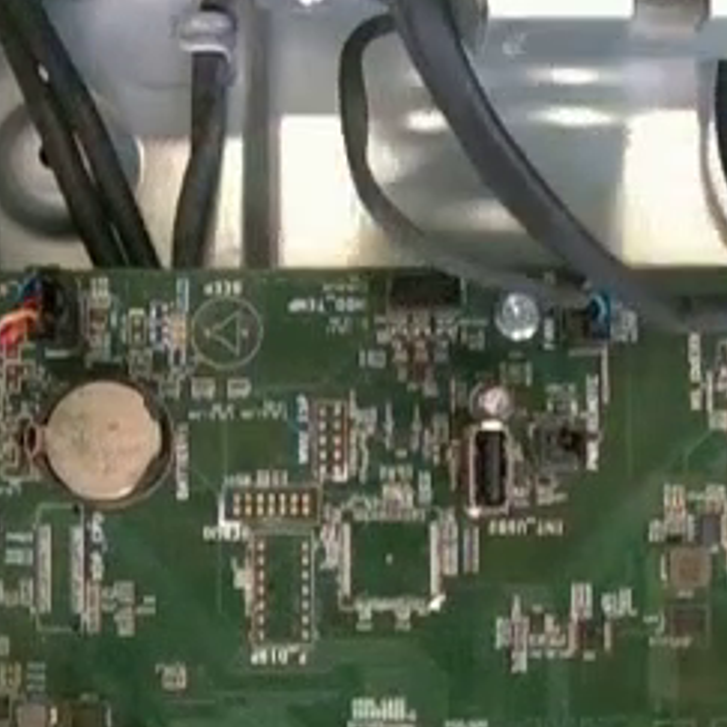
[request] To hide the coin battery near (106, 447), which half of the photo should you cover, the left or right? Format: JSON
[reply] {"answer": "left"}
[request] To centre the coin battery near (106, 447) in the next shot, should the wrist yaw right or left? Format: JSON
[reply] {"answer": "left"}
